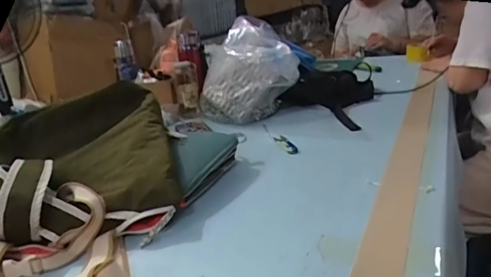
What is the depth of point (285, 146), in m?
0.882
